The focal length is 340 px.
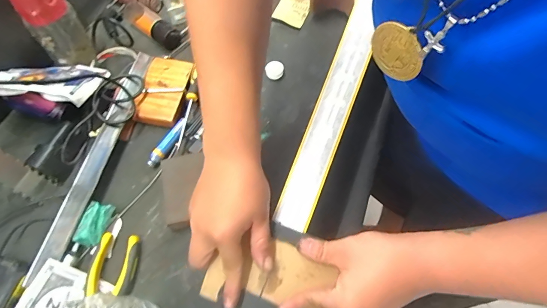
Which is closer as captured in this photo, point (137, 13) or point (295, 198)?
point (295, 198)

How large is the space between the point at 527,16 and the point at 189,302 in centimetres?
43.3

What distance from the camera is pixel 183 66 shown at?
57.5cm

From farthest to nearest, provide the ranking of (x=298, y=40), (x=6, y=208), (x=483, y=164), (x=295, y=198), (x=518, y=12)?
(x=298, y=40) → (x=6, y=208) → (x=295, y=198) → (x=483, y=164) → (x=518, y=12)

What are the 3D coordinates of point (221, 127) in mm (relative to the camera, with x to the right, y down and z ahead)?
(-58, -29, 378)

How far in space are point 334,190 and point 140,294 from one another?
0.959 ft

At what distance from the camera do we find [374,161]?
0.526 metres

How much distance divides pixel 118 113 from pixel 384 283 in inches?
17.67

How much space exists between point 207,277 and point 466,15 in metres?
0.360

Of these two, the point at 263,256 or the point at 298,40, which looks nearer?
the point at 263,256

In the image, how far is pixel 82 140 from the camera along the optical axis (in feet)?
1.759

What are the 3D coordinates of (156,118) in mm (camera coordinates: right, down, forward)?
(-183, -55, 533)

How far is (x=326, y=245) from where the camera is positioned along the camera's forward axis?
0.375 meters

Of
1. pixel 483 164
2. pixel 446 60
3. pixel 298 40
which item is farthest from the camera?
pixel 298 40

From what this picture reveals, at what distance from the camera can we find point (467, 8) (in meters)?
0.186

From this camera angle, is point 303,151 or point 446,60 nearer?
point 446,60

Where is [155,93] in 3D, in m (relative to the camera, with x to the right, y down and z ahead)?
(-0.192, -0.099, 0.555)

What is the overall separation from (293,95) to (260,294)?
1.082ft

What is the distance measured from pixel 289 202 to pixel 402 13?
24.8 centimetres

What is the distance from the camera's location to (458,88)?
24.5 centimetres

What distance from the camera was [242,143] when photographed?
372mm

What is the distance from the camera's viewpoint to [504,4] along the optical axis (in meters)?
0.170

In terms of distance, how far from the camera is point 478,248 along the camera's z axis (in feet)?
0.975
